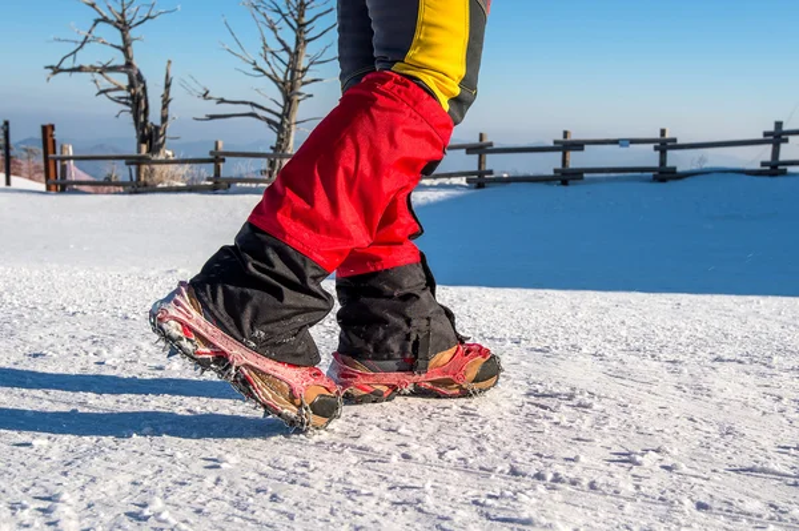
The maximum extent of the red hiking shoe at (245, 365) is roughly 0.28m.
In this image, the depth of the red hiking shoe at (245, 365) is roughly 1.56m.
